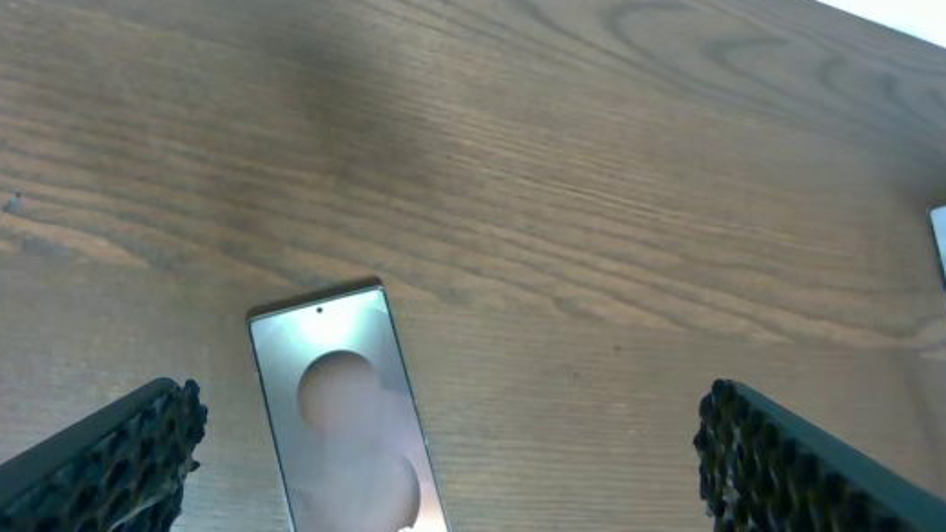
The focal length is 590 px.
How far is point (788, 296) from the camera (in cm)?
46.2
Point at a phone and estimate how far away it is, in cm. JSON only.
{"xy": [331, 369], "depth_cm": 31.6}
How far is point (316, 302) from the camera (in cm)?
32.4
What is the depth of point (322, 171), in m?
0.357
